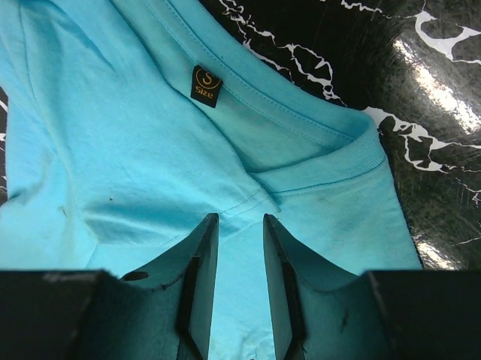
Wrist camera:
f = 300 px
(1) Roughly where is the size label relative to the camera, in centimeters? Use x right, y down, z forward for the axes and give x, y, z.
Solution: (-1.9, -5.0, 14.8)
